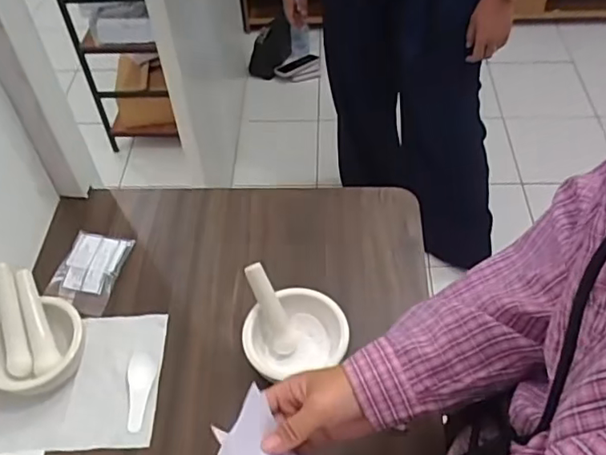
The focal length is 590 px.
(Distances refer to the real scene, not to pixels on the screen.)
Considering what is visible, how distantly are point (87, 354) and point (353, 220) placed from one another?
32.6 centimetres

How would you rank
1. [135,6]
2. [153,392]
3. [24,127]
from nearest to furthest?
[153,392] → [24,127] → [135,6]

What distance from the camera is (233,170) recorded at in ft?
5.750

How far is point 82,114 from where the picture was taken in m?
2.104

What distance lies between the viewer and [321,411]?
40.2 centimetres

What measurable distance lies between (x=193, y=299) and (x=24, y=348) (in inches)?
6.81

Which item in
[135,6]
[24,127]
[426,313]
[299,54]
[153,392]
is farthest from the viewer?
[299,54]

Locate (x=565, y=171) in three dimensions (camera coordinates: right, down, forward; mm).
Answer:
(906, -192, 2024)

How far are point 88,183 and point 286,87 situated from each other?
1393 mm

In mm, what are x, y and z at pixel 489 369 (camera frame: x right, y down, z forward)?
(128, 97, 402)

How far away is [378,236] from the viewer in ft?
2.243

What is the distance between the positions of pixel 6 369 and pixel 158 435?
162 millimetres

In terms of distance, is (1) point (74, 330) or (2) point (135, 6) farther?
(2) point (135, 6)

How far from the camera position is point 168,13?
3.783ft

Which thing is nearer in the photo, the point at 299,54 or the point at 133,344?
the point at 133,344

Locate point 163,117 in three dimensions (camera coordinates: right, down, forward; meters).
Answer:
(-0.435, -0.343, 1.824)

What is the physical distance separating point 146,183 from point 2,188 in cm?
112.2

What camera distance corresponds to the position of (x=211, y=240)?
69.9cm

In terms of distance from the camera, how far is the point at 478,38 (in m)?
1.117

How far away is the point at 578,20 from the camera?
7.388ft

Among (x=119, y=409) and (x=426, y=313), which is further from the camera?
(x=119, y=409)

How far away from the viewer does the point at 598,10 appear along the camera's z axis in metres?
2.261

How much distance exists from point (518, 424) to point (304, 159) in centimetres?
157.3
